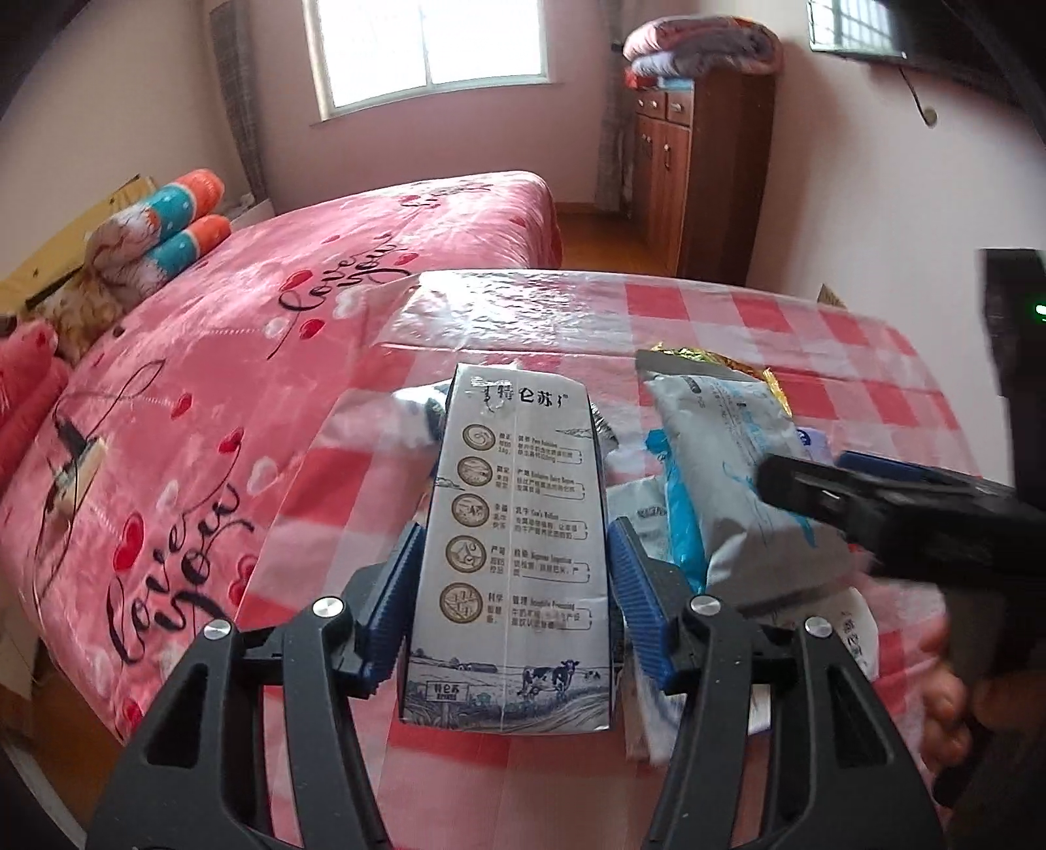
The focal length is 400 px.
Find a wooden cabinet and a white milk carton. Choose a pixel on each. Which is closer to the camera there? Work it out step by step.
Wooden cabinet: at (693, 170), depth ≈ 106.9 cm
White milk carton: at (517, 556), depth ≈ 10.3 cm
Depths: 10.3 < 106.9
Closer: white milk carton
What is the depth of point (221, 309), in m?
0.722
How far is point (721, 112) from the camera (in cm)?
88.6
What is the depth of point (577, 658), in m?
0.085
